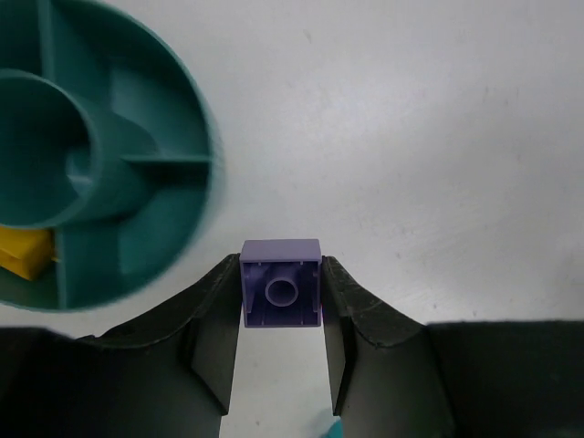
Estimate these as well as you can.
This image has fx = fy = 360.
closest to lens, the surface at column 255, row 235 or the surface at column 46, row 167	The surface at column 46, row 167
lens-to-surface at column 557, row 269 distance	0.29 meters
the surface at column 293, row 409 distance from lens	0.28 meters
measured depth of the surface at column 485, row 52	0.27 meters
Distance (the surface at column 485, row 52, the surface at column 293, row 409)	0.32 meters
